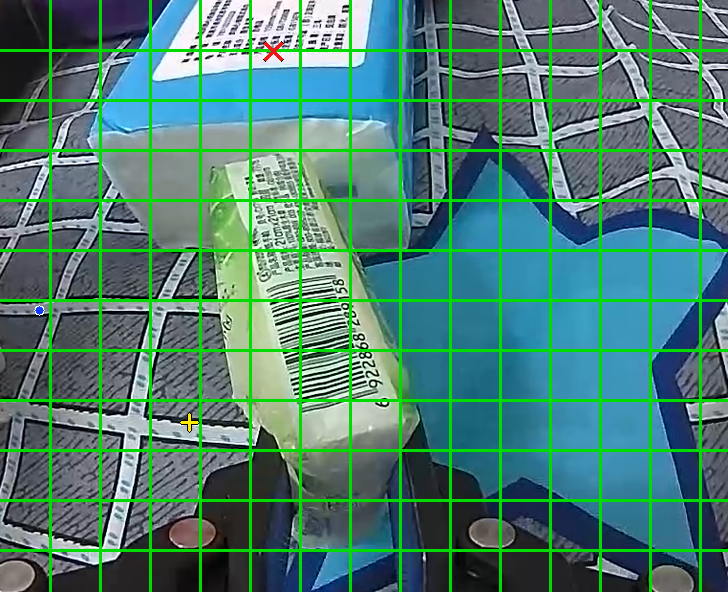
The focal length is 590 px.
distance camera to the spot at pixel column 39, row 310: 19 centimeters
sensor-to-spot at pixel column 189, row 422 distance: 16 centimeters
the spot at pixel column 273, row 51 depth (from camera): 16 centimeters
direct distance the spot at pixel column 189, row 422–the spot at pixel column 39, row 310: 8 centimeters
